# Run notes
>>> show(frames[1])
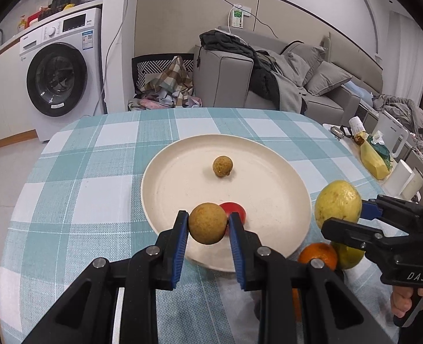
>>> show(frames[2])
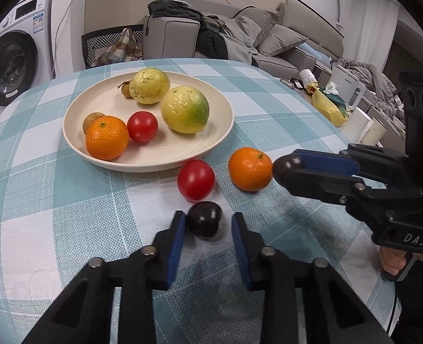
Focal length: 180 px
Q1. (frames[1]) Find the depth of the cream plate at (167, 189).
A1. 20.4 centimeters

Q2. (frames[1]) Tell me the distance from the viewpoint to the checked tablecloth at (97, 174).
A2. 21.0 centimeters

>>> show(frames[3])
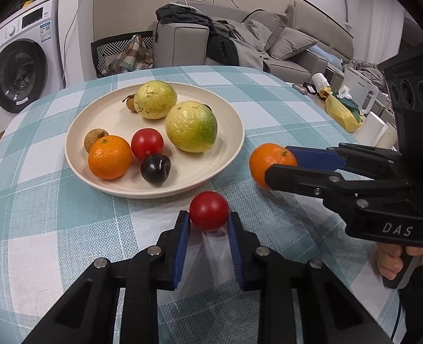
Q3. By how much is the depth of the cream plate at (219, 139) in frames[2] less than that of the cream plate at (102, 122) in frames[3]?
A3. 3.6 centimeters

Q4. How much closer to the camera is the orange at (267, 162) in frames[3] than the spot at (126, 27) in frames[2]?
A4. 82.4 centimeters

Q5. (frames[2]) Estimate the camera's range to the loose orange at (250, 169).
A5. 14.1 centimeters

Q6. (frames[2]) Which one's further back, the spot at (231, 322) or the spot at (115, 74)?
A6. The spot at (115, 74)

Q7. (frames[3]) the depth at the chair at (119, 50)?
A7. 105.2 centimeters

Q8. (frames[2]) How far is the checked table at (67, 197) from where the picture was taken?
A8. 11.6 centimeters

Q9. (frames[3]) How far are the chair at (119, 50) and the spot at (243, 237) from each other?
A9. 159.2 centimeters

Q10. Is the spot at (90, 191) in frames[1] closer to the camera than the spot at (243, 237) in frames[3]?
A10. No

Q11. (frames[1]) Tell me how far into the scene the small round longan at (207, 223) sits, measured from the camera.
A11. 10.7 centimeters

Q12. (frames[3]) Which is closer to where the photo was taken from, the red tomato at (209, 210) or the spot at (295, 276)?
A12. The spot at (295, 276)

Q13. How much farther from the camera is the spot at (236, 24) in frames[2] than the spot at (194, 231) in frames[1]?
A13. 83.4 centimeters

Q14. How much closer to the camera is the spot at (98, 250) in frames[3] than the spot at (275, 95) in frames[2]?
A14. 23.2 centimeters

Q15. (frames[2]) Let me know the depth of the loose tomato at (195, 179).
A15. 12.7 centimeters

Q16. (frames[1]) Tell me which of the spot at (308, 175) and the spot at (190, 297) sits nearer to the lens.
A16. The spot at (190, 297)

